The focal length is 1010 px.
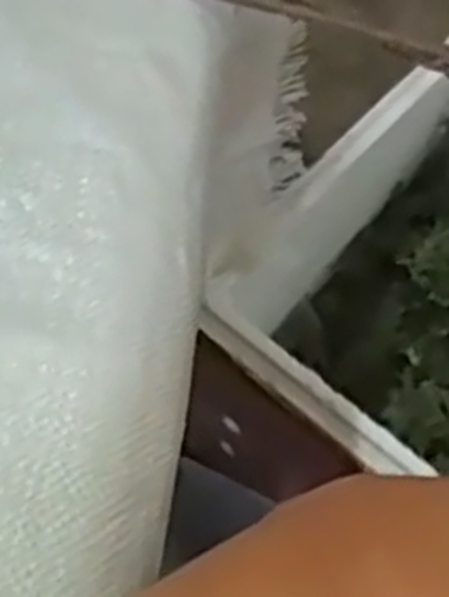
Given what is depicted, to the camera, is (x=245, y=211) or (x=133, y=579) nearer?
(x=133, y=579)

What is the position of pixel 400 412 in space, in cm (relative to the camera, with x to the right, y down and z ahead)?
(16.0, 10.4, 93.6)

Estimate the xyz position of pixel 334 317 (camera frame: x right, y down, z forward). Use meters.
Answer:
(0.113, 0.020, 1.058)

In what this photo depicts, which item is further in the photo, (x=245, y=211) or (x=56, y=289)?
(x=245, y=211)

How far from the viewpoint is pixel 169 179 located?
351 mm

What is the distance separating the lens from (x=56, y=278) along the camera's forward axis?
1.065 feet

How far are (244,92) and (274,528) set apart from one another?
0.534m

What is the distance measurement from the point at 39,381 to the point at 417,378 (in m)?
0.705

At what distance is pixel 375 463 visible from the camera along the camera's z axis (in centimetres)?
76.5

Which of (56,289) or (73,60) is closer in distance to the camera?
(56,289)

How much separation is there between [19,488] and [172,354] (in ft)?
0.230

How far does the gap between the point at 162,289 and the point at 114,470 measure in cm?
6.5

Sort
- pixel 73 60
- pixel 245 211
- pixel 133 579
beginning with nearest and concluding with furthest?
pixel 133 579
pixel 73 60
pixel 245 211

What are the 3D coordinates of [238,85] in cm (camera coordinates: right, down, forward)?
(1.0, -15.5, 74.6)

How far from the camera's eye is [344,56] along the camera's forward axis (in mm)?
1414

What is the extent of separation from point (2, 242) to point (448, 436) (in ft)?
2.216

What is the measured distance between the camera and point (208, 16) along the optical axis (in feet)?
1.268

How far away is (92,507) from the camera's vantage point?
0.294 m

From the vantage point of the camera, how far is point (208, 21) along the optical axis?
386mm

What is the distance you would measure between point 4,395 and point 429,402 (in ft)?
2.230

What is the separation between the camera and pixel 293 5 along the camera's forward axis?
0.387 meters

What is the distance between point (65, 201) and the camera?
0.337 m

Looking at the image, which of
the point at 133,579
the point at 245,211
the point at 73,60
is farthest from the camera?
the point at 245,211
